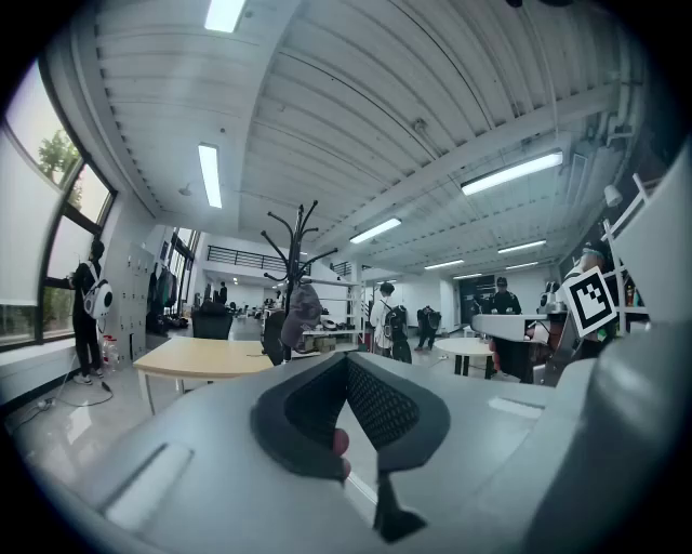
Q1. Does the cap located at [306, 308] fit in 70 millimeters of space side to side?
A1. no

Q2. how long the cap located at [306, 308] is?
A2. 26.4 centimeters

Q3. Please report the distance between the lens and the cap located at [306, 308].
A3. 65.7 centimeters

